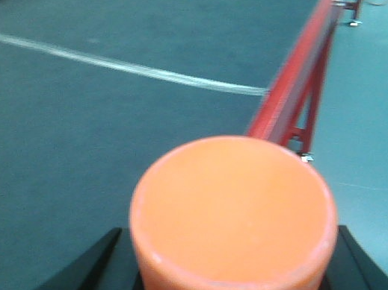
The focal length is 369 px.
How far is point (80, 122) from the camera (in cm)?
64.6
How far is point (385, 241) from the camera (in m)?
1.32
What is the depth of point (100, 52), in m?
0.82
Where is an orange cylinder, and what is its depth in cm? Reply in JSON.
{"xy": [234, 207], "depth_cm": 9.5}
